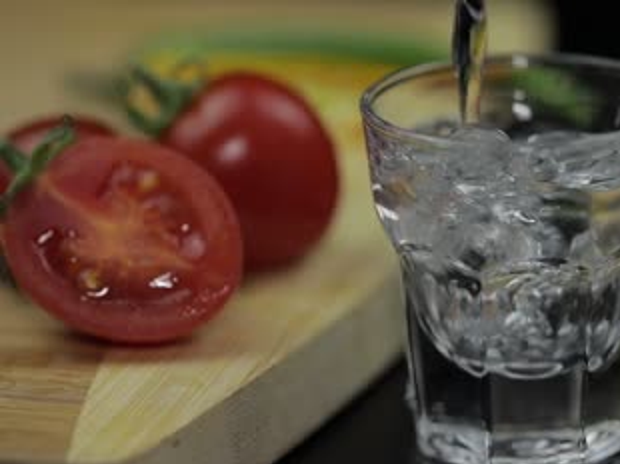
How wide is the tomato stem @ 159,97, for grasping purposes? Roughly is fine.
0.01 metres
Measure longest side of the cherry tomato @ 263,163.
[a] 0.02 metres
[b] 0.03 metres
b
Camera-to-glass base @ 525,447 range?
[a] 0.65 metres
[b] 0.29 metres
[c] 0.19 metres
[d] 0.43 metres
d
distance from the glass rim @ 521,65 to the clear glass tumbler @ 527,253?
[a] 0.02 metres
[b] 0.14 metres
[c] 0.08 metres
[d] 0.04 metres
d
